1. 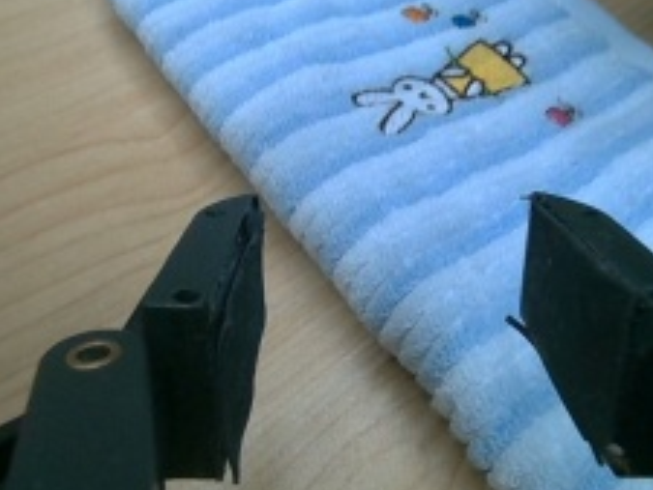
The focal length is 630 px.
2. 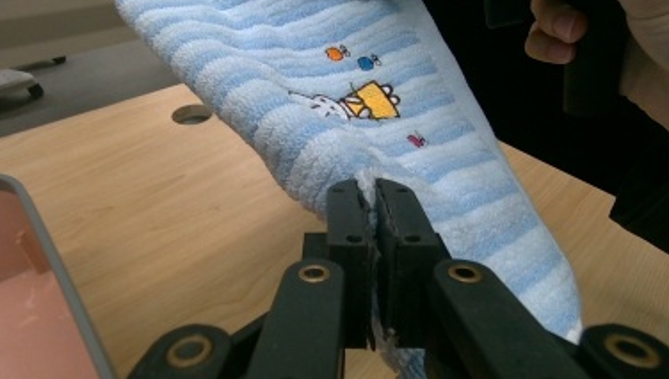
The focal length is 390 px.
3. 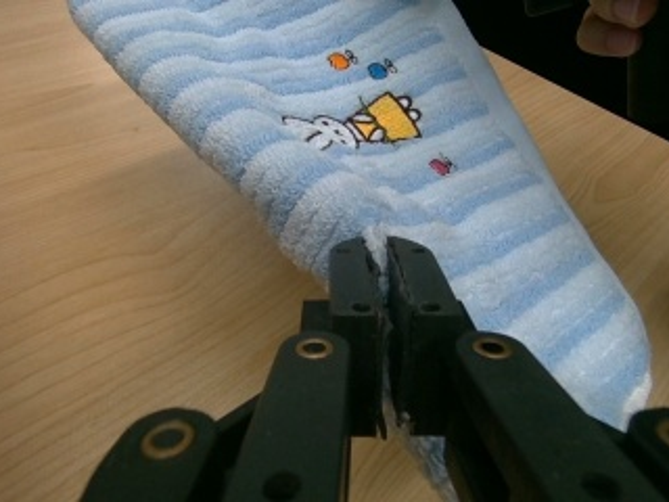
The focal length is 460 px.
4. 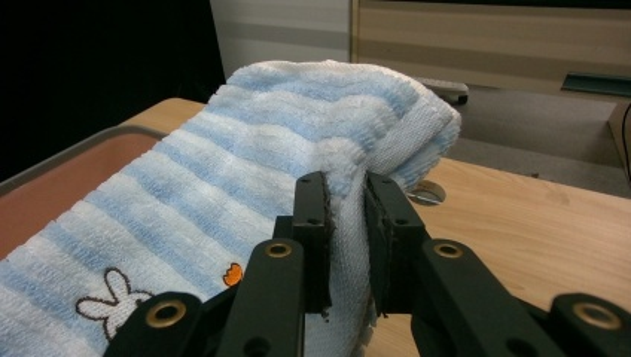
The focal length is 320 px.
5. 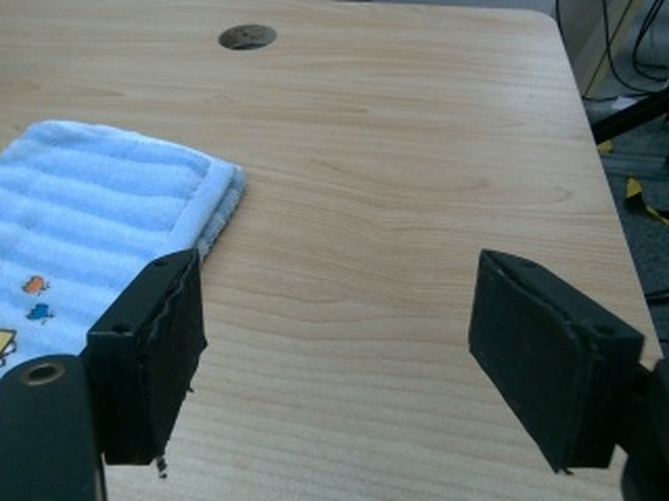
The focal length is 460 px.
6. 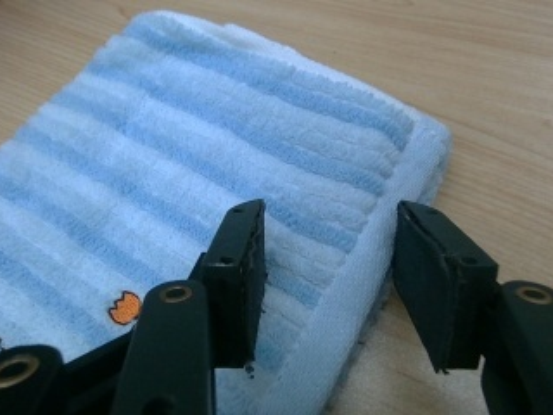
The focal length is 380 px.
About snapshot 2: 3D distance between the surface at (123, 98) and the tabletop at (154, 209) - 1.50 m.
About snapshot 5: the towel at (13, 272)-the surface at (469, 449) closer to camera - The surface at (469, 449).
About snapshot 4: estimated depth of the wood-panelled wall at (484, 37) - 1.15 m.
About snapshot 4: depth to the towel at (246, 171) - 0.14 m.
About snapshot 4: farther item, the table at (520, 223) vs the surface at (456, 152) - The surface at (456, 152).
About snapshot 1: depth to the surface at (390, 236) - 0.15 m.
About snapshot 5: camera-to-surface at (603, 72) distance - 1.33 m.
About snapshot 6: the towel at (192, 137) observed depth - 0.13 m.
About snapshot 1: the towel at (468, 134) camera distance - 0.18 m.
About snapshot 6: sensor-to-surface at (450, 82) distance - 0.15 m.
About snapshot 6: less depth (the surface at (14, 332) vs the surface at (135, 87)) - The surface at (14, 332).
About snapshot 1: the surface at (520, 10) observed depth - 0.21 m.
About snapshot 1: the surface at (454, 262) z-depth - 0.15 m.
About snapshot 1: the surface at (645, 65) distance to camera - 0.19 m.
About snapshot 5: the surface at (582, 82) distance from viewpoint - 1.39 m.
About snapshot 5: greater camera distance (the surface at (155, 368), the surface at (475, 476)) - The surface at (475, 476).
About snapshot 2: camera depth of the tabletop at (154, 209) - 0.35 m.
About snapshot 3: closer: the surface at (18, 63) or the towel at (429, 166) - The towel at (429, 166).
